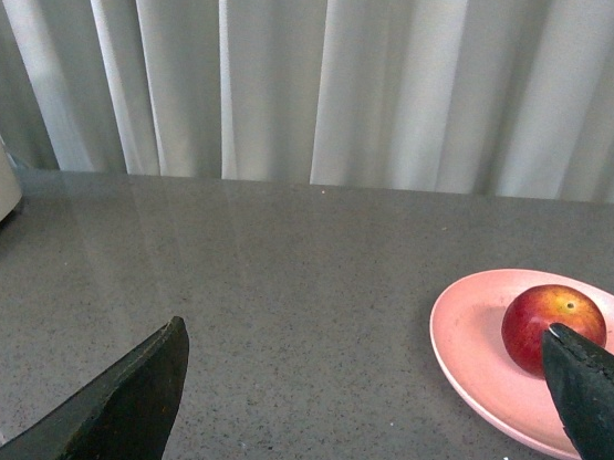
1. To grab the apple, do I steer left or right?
right
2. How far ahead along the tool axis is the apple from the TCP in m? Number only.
0.213
